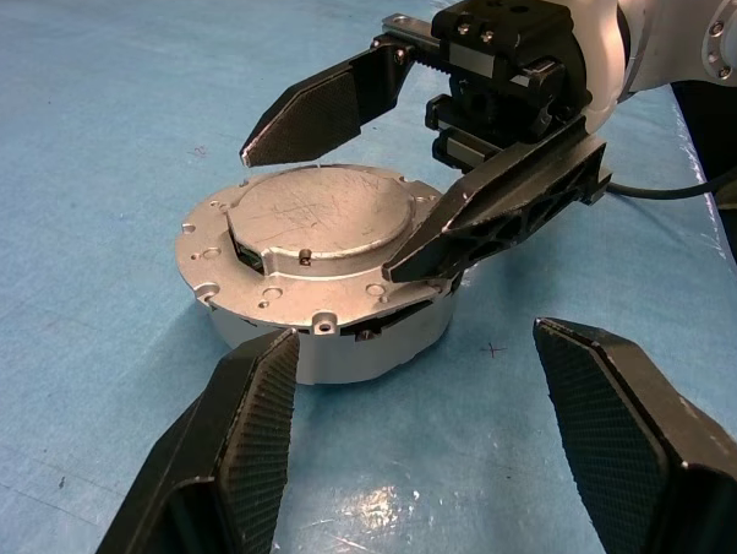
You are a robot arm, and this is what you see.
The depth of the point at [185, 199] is 22.0 centimeters.
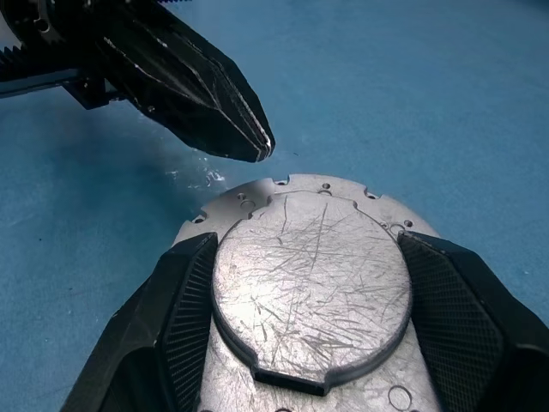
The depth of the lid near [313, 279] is 8.9 centimeters.
